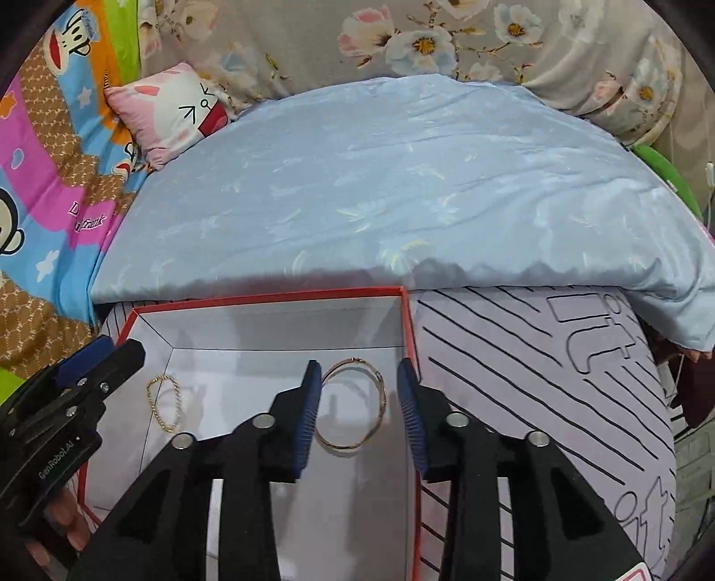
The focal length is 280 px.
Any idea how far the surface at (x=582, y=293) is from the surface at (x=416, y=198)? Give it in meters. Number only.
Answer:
0.192
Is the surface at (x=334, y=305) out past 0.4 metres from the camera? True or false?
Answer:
false
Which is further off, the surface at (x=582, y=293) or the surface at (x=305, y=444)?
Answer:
surface at (x=582, y=293)
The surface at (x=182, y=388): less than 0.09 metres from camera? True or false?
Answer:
false
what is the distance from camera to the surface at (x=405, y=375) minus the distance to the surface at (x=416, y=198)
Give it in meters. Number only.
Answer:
-0.149
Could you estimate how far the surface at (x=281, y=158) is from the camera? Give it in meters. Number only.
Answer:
0.384
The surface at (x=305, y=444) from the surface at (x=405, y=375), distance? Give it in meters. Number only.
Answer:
0.051
